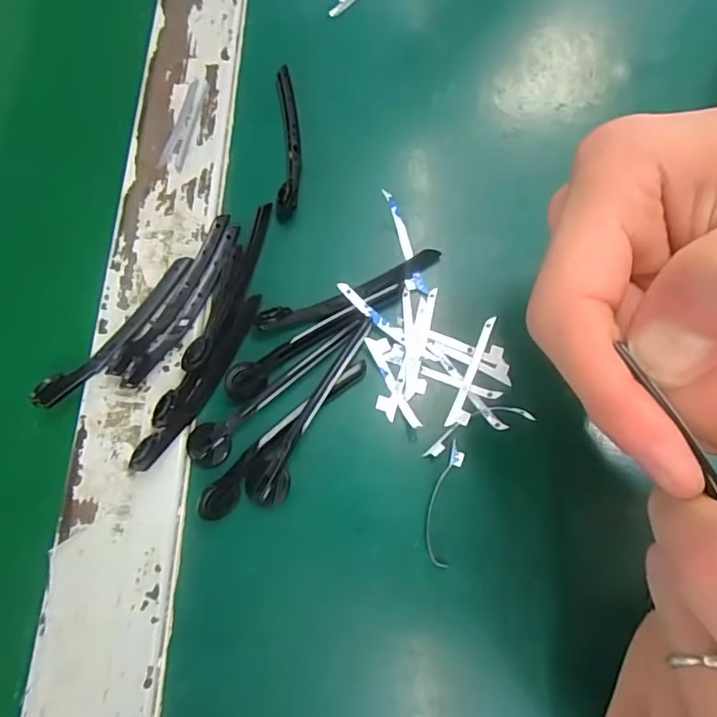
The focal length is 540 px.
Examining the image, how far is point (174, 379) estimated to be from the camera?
0.627 ft

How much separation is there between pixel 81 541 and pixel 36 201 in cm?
106.2

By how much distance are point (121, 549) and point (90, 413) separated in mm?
49

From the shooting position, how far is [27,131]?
3.240 ft

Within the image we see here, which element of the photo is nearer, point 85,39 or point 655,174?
point 655,174

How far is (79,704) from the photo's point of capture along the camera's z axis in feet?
0.529

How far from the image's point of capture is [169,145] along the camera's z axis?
22.3 cm

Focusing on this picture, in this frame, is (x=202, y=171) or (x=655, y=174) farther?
(x=202, y=171)

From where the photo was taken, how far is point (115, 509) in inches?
7.03

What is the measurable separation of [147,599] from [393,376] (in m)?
0.108

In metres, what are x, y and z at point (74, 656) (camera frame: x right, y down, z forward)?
(-0.088, 0.092, 0.165)

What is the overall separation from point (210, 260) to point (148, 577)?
0.371 feet

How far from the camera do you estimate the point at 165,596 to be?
0.559ft

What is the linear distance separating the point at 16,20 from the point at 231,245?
1.026 metres

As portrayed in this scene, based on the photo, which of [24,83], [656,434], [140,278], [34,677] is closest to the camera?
[656,434]

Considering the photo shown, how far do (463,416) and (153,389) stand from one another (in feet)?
0.361

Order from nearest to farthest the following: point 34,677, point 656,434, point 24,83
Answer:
point 656,434
point 34,677
point 24,83

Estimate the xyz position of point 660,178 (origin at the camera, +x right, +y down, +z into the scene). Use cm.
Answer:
(7.1, -4.2, 12.5)

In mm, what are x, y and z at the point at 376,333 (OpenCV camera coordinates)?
(7, -9, 194)

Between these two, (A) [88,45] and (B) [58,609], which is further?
(A) [88,45]

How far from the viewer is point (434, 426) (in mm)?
187

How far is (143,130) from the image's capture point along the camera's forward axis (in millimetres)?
226

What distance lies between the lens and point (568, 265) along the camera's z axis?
12.5 centimetres
